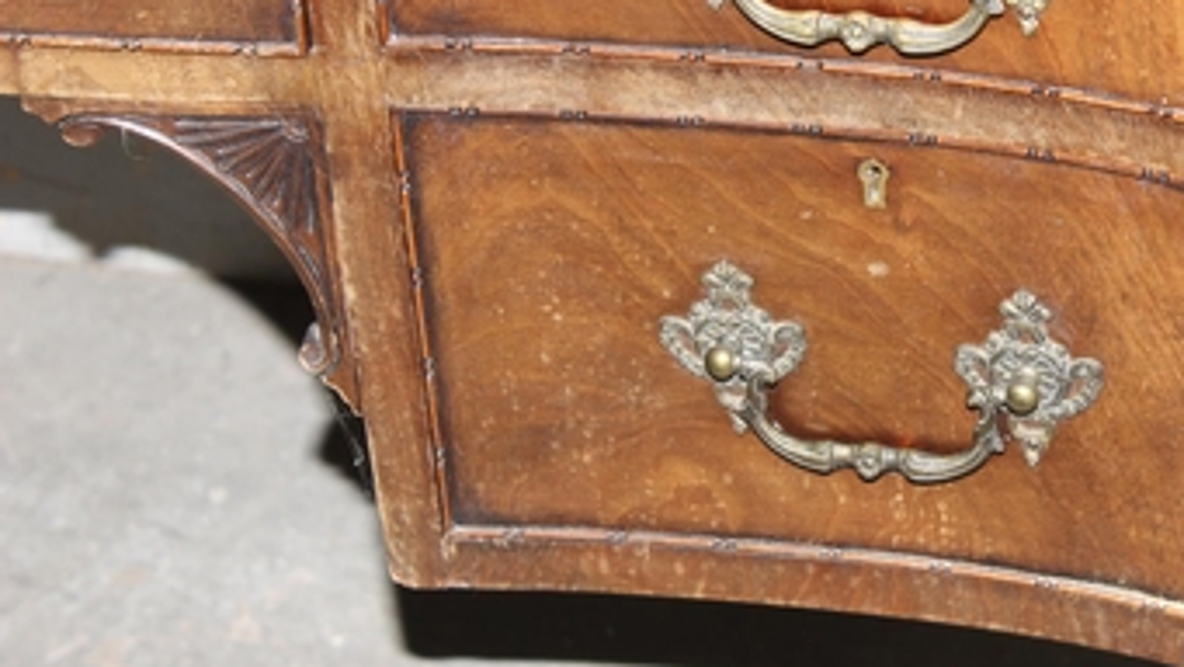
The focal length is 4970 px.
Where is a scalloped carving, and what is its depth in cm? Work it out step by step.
Location: (269, 196)
Endpoints: (178, 116), (359, 408)
Span in the image = sqrt((359 - 178)**2 + (408 - 116)**2) = 344 px
Actual span ~ 12.5 cm
Depth = focal length * actual span / span in the image = 4970 * 12.5 / 344 = 180.6 cm
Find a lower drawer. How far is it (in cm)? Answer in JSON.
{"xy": [880, 352], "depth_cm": 180.0}
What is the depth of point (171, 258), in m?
2.614
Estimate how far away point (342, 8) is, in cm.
177.0
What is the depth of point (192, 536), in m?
2.400
